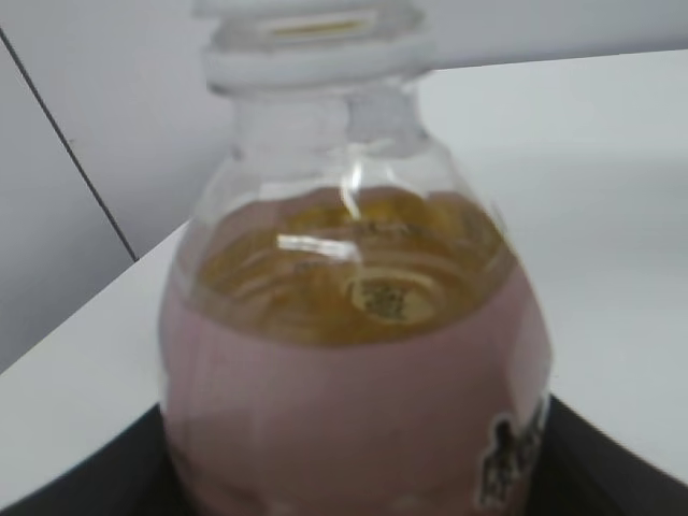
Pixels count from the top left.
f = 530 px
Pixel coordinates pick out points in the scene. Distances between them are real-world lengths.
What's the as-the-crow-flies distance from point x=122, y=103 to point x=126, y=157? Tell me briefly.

50mm or so.

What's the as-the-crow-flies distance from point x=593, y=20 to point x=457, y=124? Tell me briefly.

191mm or so.

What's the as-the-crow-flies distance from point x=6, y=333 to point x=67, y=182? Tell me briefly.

138mm or so.

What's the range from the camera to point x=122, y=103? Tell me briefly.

Looks like 494mm.

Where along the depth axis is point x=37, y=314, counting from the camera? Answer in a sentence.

It's roughly 469mm from the lens.

